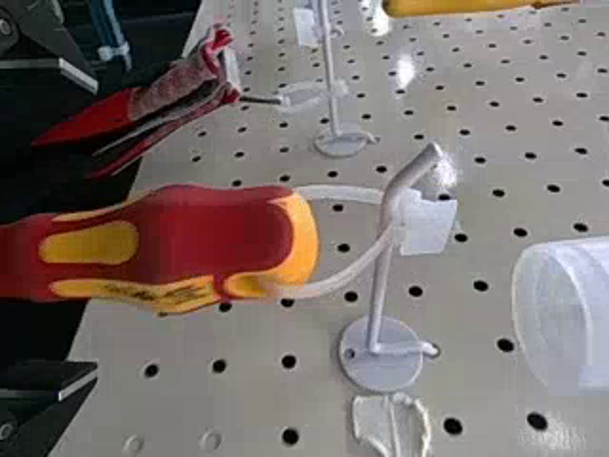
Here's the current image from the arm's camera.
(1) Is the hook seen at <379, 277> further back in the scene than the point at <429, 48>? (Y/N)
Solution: N
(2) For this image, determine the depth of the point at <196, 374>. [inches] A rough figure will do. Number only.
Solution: 7
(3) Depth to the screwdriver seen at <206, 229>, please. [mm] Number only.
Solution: 93
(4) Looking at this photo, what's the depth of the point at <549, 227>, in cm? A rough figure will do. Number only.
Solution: 21
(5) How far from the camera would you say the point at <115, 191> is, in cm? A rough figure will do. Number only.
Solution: 25
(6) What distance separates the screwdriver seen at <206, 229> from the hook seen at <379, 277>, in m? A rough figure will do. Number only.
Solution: 0.06
